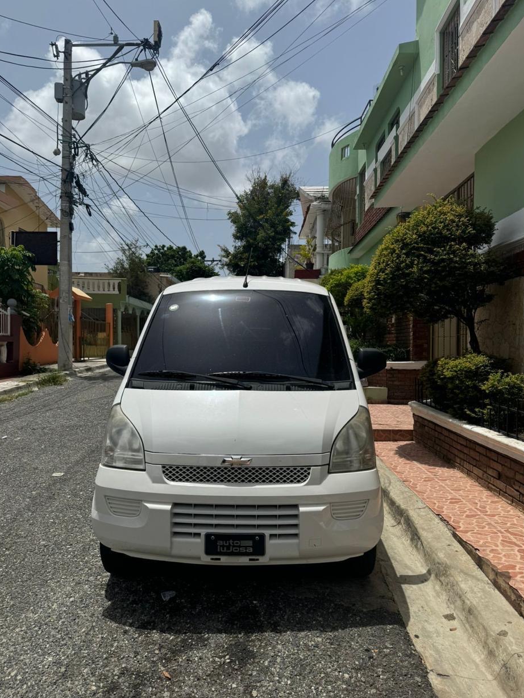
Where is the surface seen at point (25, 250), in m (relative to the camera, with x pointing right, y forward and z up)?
(-7.42, 16.94, 3.10)

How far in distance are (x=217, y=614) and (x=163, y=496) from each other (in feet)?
2.38

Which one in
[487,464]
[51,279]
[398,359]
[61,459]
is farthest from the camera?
[51,279]

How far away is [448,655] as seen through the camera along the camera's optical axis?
2658mm

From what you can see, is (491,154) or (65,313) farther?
(65,313)

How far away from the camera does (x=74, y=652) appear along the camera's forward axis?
8.36 ft

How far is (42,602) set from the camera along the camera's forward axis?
301 centimetres

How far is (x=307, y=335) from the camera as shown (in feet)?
12.6

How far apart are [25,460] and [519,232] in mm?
6219

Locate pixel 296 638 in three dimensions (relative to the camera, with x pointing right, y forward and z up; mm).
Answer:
(174, 2720, -1462)

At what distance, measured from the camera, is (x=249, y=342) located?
378 centimetres

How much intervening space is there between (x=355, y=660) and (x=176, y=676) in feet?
2.74

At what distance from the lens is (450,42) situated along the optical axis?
9.53 m

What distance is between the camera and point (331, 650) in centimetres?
262

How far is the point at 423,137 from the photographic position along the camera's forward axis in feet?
26.4

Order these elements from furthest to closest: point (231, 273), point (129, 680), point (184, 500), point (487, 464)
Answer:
point (231, 273)
point (487, 464)
point (184, 500)
point (129, 680)

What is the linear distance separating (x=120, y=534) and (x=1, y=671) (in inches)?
30.7

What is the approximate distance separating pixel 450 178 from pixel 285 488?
8368 millimetres

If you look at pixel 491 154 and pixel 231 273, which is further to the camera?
pixel 231 273

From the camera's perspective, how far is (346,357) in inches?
147

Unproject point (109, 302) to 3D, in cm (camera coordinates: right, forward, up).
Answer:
(-858, 3039, 259)

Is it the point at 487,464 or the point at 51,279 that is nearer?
the point at 487,464

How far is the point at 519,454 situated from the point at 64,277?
1555cm
